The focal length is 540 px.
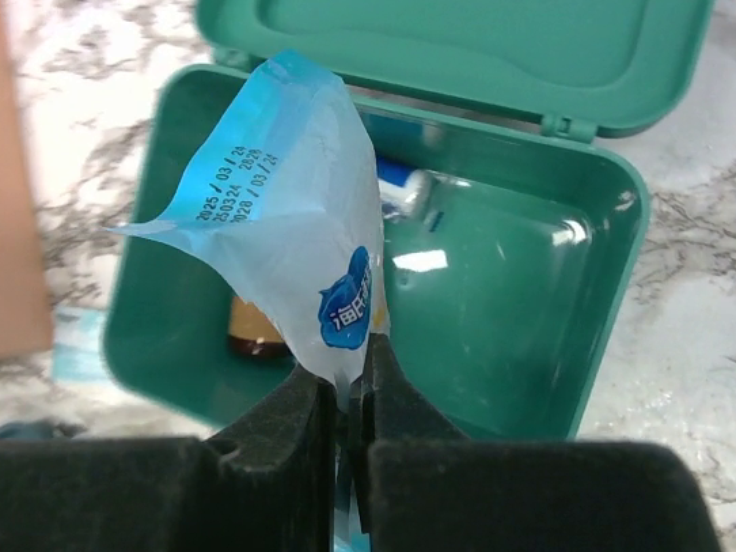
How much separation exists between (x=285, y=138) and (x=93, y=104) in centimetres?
37.6

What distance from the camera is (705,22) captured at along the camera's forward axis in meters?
0.189

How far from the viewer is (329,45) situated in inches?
9.39

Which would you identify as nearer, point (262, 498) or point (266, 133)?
point (262, 498)

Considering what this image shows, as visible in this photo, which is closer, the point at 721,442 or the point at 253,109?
the point at 253,109

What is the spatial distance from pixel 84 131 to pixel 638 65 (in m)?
0.393

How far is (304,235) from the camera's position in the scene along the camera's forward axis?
10.3 centimetres

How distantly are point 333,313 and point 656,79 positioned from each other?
0.562 ft

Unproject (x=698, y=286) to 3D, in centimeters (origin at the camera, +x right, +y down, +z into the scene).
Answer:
(18.1, 0.6, 28.7)

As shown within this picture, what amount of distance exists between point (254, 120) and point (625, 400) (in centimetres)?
27.4

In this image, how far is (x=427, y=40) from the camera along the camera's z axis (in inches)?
9.44

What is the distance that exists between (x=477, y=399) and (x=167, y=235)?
0.271m

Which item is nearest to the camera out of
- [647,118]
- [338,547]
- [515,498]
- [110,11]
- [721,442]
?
[515,498]

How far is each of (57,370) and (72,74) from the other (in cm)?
23.5

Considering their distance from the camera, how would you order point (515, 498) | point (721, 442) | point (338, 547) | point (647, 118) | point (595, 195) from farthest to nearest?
point (721, 442)
point (595, 195)
point (647, 118)
point (338, 547)
point (515, 498)

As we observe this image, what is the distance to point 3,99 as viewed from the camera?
16.85 inches

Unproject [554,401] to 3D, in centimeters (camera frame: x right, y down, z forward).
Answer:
(10.1, 6.8, 28.7)

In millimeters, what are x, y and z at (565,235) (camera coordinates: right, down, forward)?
(114, -23, 307)

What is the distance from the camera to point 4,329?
0.392 m

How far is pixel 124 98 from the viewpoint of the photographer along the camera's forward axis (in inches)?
16.01

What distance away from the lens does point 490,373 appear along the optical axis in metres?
0.321

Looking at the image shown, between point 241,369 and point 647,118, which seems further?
point 241,369

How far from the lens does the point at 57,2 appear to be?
1.400 feet
